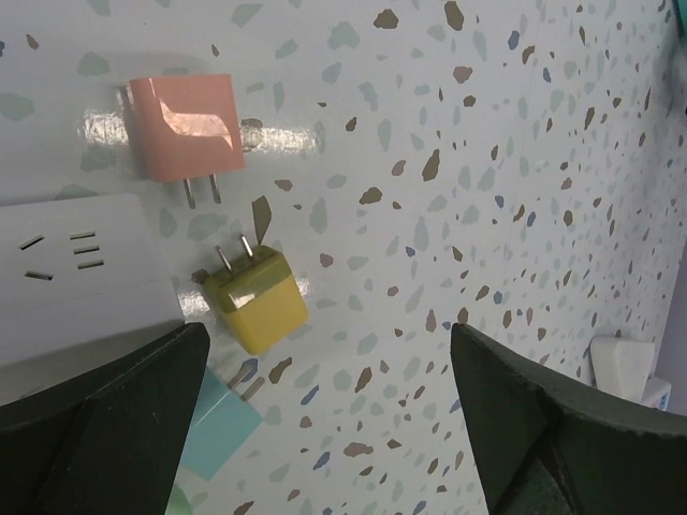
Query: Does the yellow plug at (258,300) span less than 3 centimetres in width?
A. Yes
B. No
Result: B. No
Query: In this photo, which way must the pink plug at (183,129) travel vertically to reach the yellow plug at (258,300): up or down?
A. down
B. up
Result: A. down
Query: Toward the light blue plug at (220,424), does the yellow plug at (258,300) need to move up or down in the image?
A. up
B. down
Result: B. down
